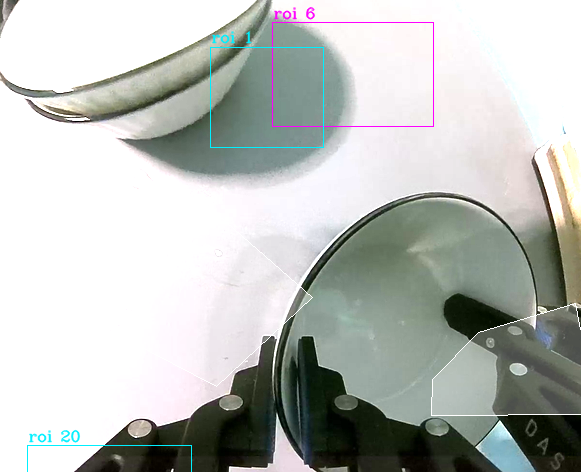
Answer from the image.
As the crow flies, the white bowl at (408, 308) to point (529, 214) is 6 in.
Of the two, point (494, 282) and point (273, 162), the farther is point (273, 162).
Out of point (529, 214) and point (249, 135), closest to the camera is point (249, 135).
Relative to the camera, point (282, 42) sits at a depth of 6 in.
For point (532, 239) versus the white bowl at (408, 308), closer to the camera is the white bowl at (408, 308).
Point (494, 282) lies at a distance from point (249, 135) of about 5 in.
